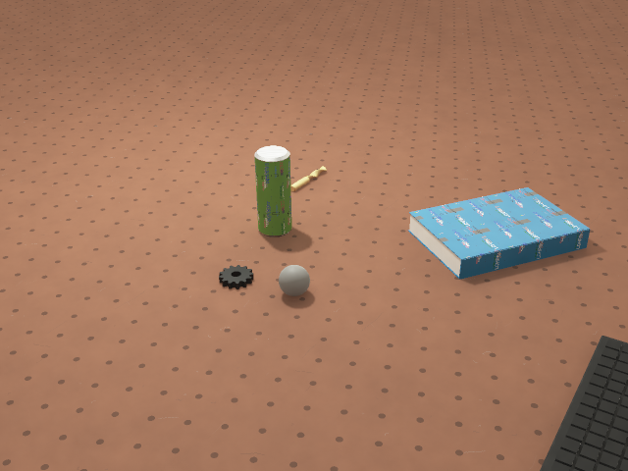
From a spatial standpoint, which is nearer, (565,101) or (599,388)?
(599,388)

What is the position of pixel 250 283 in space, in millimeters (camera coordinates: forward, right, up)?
(1042, -89, -67)

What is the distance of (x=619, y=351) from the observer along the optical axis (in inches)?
34.88

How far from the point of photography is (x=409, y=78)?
1824mm

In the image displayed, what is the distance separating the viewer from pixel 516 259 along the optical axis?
1.075 m

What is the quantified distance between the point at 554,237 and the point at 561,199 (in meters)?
0.198

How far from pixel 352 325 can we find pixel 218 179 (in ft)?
1.613

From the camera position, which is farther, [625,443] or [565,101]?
[565,101]

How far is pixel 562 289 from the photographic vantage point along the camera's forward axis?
102.5cm

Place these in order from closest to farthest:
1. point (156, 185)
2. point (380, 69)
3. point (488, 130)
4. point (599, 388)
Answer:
point (599, 388) < point (156, 185) < point (488, 130) < point (380, 69)

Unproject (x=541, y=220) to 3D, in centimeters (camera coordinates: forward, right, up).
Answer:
(112.9, 34.5, 2.3)

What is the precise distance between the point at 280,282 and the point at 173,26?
4.933ft

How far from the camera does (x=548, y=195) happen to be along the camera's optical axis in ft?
4.175

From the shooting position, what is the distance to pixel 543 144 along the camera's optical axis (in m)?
1.464

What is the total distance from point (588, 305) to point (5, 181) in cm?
100.2

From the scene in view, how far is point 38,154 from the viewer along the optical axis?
144.1 centimetres

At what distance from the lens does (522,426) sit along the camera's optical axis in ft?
2.625
